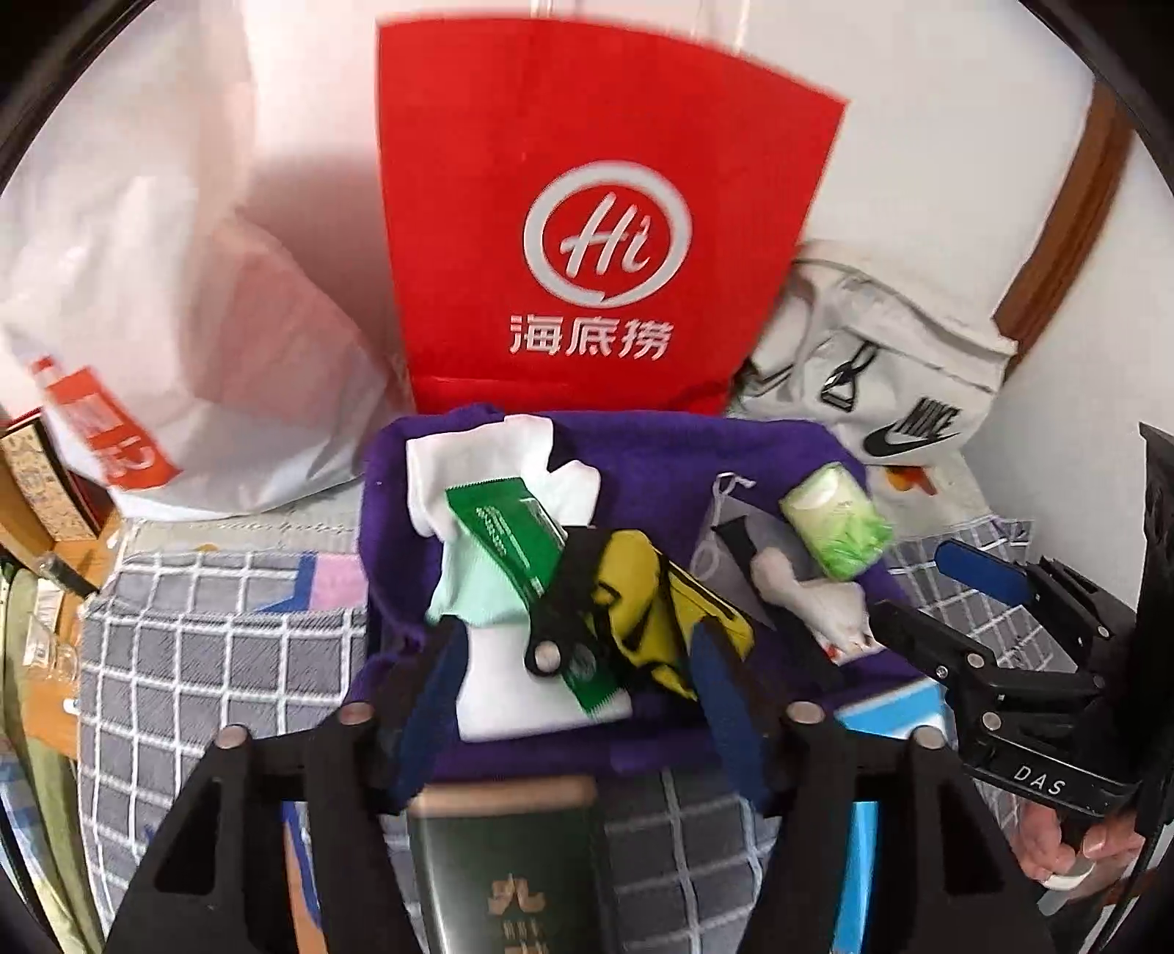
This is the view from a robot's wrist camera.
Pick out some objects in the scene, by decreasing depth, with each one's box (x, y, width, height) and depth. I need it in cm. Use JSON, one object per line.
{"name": "purple fabric basket", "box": [349, 405, 571, 375], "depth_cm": 31.3}
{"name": "white nike bag", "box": [729, 242, 287, 223], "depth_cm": 28.1}
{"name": "green packet", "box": [780, 463, 113, 117], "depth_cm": 27.6}
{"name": "green packet", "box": [446, 477, 173, 237], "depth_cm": 22.0}
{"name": "yellow black pouch", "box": [531, 528, 223, 171], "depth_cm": 19.6}
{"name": "red paper bag", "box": [379, 17, 464, 395], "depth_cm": 18.6}
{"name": "white cloth", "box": [406, 415, 225, 326], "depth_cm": 18.1}

